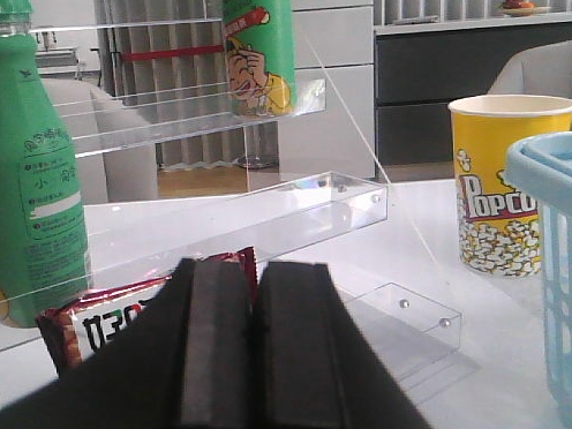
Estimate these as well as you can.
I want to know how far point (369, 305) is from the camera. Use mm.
581

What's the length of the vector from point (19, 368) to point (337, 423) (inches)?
19.8

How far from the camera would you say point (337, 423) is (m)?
0.072

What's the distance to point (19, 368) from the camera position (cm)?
50.1

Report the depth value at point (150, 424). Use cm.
6.7

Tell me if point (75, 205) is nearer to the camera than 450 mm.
Yes.

